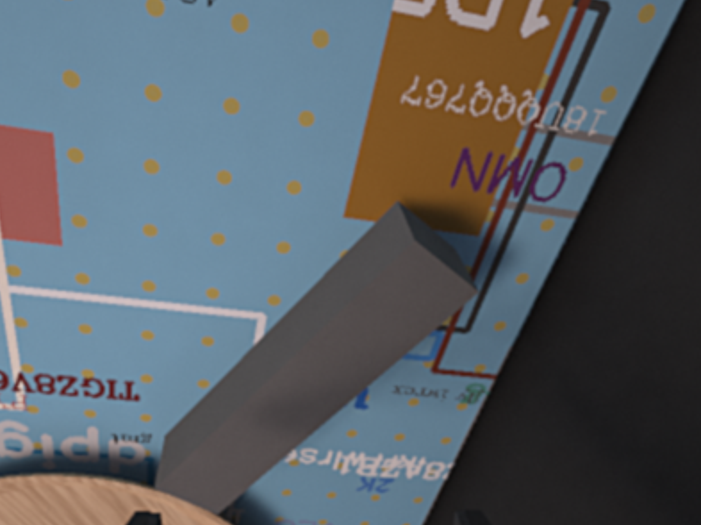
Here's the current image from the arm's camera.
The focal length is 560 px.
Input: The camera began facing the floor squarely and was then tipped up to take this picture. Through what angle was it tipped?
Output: 32°
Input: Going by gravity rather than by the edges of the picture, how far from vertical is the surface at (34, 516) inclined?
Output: 90°
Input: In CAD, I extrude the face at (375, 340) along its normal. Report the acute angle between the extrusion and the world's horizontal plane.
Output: 90°
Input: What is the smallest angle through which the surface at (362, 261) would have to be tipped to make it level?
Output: 90°
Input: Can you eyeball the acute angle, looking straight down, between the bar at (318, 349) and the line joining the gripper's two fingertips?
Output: 50°
